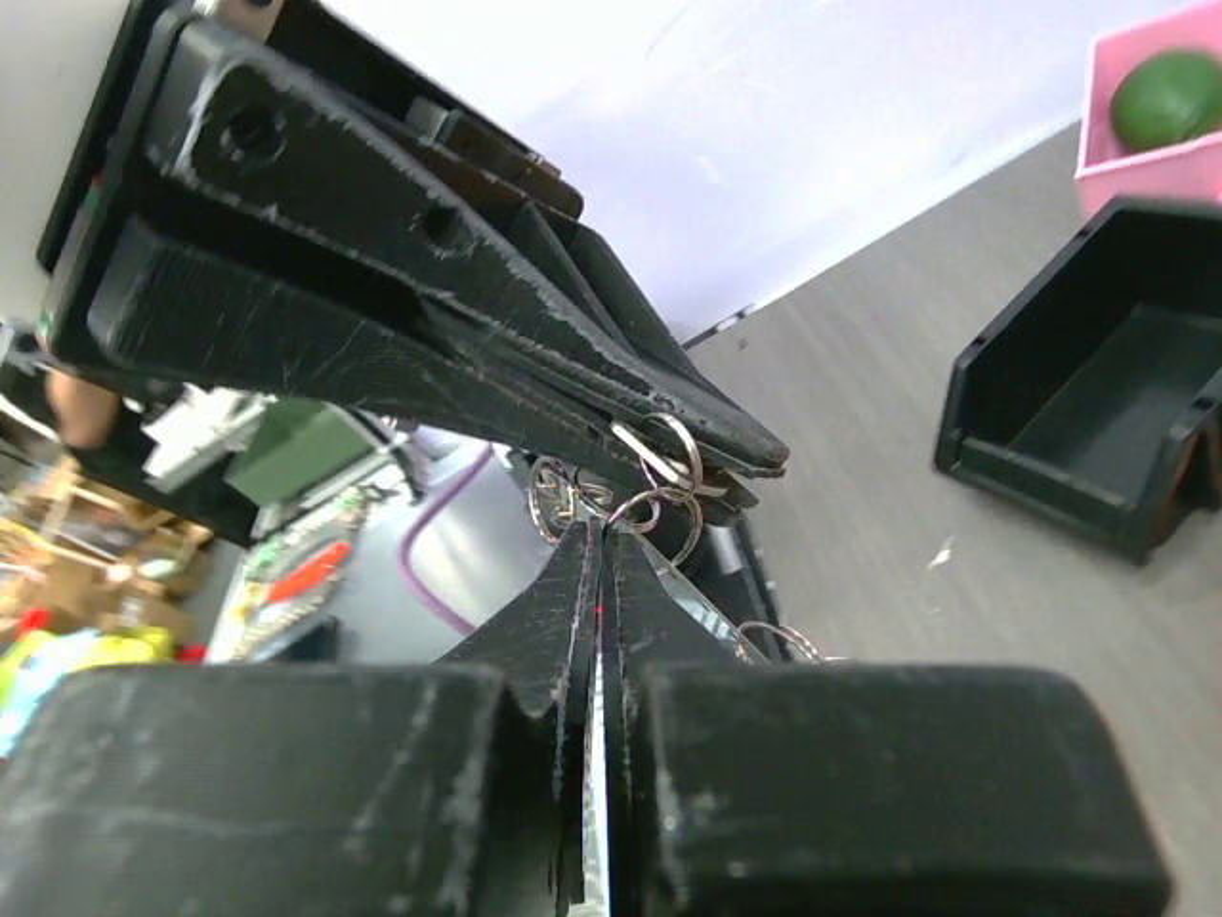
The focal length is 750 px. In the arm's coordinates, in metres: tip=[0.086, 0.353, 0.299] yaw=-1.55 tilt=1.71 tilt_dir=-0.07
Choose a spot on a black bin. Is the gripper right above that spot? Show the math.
Black bin: at (1083, 396)
Where the gripper would land: below the image
Gap right in the image ≈ 0.162 m
Gap up in the image ≈ 0.252 m
Image right, in the arm's axes = (cos(yaw), sin(yaw)) = (cos(-1.55), sin(-1.55)) = (0.021, -1.000)
Image up, in the arm's axes = (-sin(yaw), cos(yaw)) = (1.000, 0.021)
Move = gap right × image right + gap up × image up = 0.162 × (0.021, -1.000) + 0.252 × (1.000, 0.021) = (0.255, -0.157) m
New position = tip + move = (0.086, 0.353) + (0.255, -0.157) = (0.341, 0.196) m
Distance to move = √(0.255² + (-0.157)²) = 0.299 m
Lined up (within 0.02 m)? 0.299 ≥ 0.02, so no
